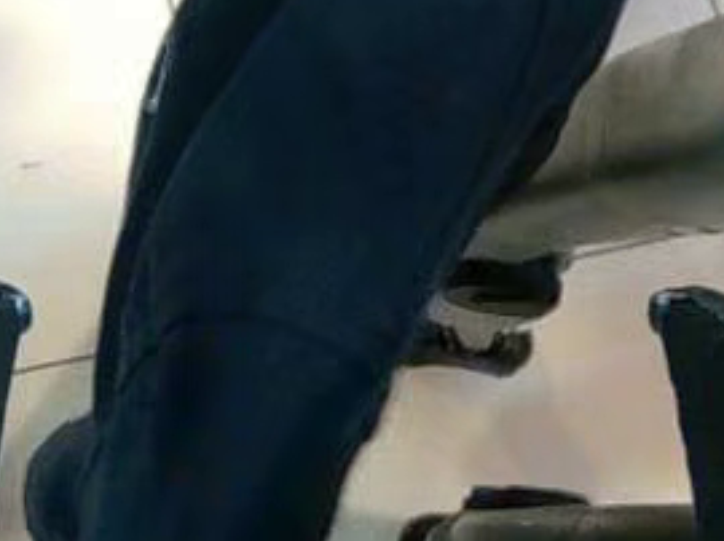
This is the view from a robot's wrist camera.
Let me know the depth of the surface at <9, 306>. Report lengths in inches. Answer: The surface at <9, 306> sits about 4.1 in away.
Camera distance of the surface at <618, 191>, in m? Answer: Depth: 0.485 m.
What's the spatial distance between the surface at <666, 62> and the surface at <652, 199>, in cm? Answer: My estimate is 5.9 cm.
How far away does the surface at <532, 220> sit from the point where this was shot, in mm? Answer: I'd estimate 545 mm.
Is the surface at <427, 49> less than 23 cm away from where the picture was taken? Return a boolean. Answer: true
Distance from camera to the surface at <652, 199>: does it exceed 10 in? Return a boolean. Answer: true
